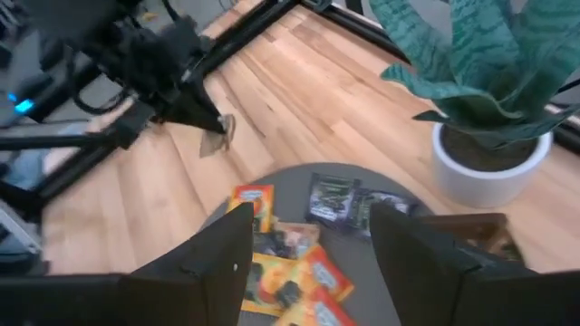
the white pot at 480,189 fingertip range - 24.6 cm
gripper advance to level with the dark sachet at 333,188 - 25.8 cm
the dark sachet at 333,188 offset from gripper (L/R) - 4.9 cm to the right
